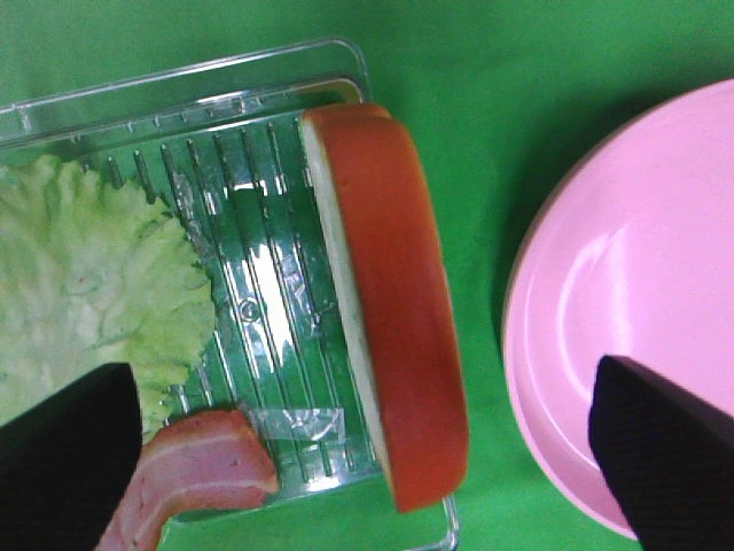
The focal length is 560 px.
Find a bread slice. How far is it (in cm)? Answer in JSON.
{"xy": [373, 200], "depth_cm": 10.9}
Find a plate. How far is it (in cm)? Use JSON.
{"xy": [623, 272], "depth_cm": 24.9}
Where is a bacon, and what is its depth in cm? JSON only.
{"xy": [204, 462], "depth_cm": 25.4}
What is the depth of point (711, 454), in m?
0.09
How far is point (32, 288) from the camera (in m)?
0.20
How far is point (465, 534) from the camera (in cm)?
27.9
